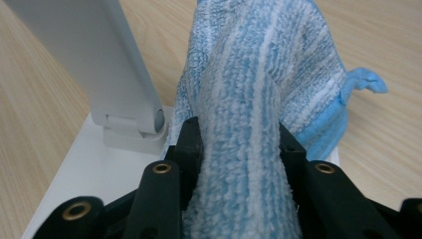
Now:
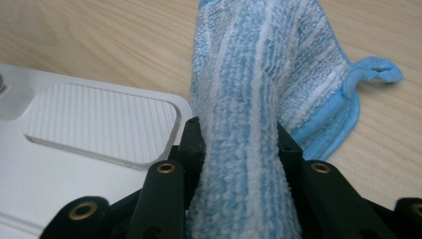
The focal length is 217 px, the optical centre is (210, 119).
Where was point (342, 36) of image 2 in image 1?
out of view
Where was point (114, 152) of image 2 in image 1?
hidden
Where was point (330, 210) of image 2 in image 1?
on the gripper
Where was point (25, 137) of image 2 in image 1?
hidden
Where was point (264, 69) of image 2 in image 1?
moved
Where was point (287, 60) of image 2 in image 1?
moved
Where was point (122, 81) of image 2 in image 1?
hidden
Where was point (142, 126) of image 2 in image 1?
hidden
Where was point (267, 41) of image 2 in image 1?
moved
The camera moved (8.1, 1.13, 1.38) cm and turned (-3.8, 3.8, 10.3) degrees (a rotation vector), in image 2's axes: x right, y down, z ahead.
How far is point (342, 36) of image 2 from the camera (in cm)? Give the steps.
In image 1: out of view, so can't triangulate
Estimated depth ≈ 16.3 cm
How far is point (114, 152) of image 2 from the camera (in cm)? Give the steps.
In image 1: hidden, so can't triangulate
Estimated depth ≈ 11.6 cm
